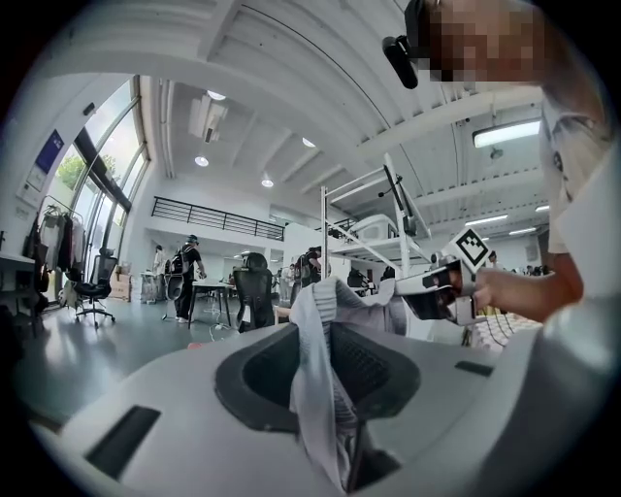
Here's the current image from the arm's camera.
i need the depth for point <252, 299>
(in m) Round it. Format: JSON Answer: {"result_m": 1.4}
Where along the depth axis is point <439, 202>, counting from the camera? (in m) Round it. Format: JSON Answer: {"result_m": 2.4}
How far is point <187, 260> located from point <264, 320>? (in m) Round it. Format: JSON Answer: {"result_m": 2.0}
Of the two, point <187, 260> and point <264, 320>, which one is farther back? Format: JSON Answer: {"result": "point <187, 260>"}
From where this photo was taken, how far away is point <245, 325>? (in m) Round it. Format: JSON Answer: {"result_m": 1.3}
